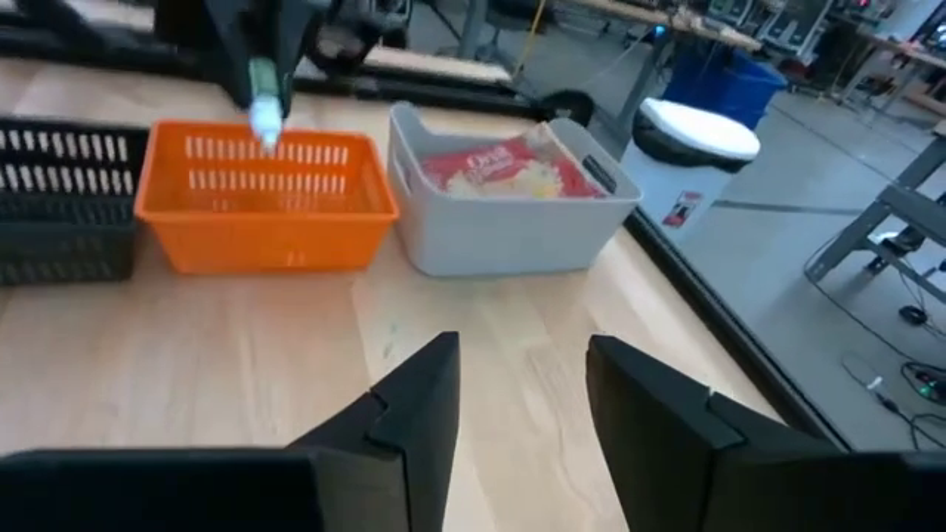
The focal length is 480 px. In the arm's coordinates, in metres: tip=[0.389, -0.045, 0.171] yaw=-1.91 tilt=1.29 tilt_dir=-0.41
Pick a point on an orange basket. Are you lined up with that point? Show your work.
Orange basket: pixel (266, 200)
Going straight down, the gripper lands: below the picture
Error right in the picture ≈ -0.148 m
Error up in the picture ≈ 0.256 m
Picture right, in the arm's axes = (cos(yaw), sin(yaw)) = (cos(-1.91), sin(-1.91)) = (-0.333, -0.943)
Picture up, in the arm's axes = (-sin(yaw), cos(yaw)) = (0.943, -0.333)
Move = error right * picture right + error up * picture up = -0.148 * (-0.333, -0.943) + 0.256 * (0.943, -0.333) = (0.291, 0.054) m
Target = tip + move = (0.389, -0.045) + (0.291, 0.054) = (0.680, 0.009) m
Length of the move = sqrt(0.291^2 + 0.054^2) = 0.296 m
Lined up (within 0.02 m)? 0.296 >= 0.02, so no
